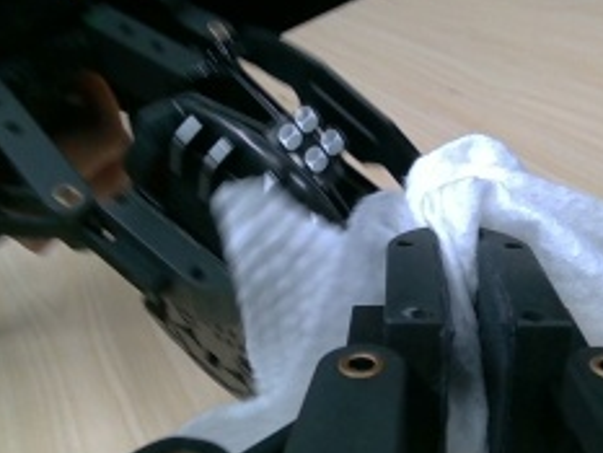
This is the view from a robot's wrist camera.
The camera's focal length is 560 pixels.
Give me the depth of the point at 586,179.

Somewhere near 11 inches.

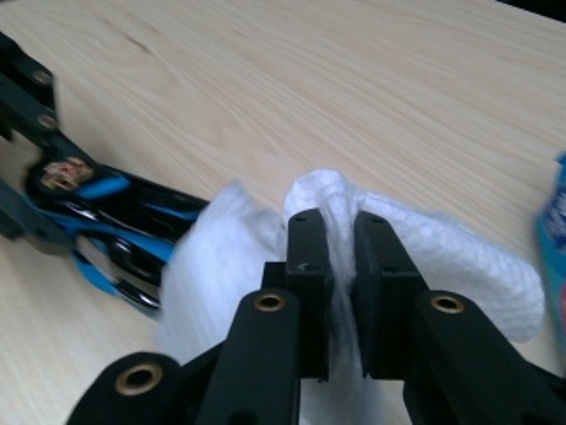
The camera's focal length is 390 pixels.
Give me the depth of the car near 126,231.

Somewhere near 7 inches.

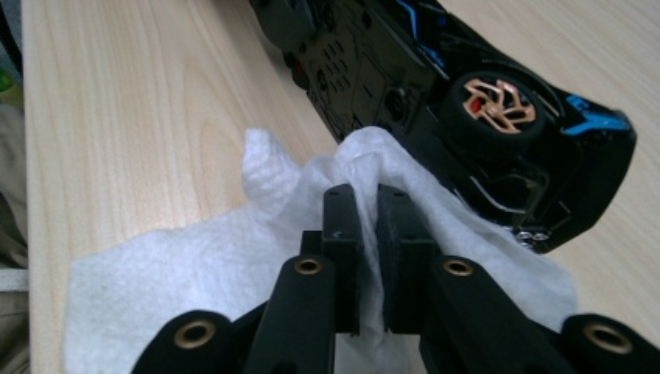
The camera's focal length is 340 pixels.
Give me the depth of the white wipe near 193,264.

Somewhere near 4 inches.

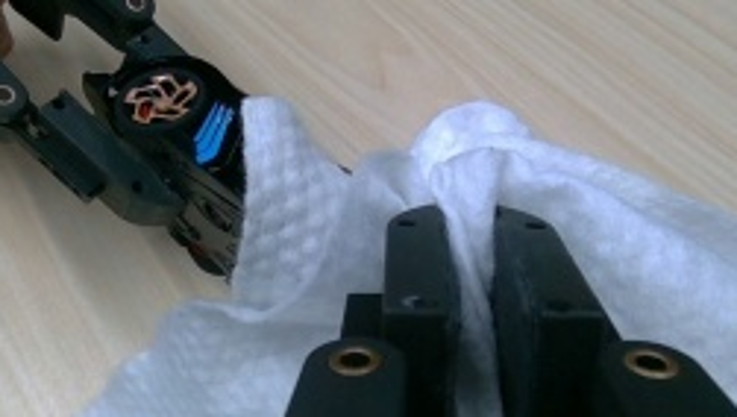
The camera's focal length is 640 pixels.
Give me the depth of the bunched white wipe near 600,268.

Somewhere near 5 inches.

